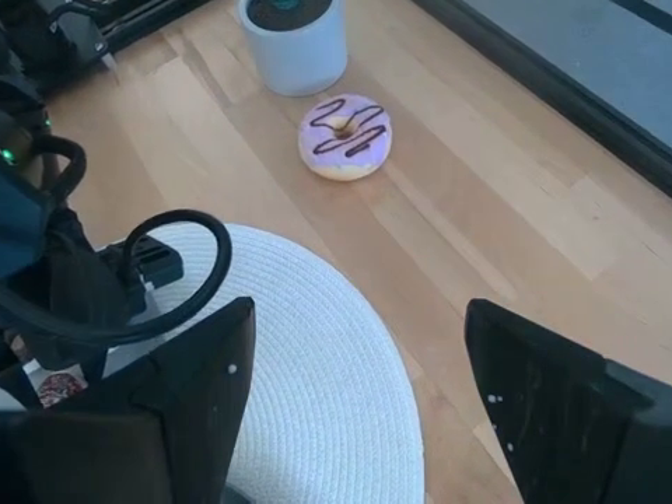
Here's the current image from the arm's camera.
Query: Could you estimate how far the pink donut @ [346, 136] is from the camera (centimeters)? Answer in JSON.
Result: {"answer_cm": 39.2}
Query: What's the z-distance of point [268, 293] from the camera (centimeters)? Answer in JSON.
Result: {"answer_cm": 36.9}
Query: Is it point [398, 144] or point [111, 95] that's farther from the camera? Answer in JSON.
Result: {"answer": "point [111, 95]"}
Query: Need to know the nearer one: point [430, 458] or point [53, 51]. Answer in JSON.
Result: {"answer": "point [430, 458]"}
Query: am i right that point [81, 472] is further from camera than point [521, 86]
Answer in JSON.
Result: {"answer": false}
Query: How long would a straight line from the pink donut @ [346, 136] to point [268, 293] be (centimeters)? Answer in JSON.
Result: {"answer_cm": 14.9}
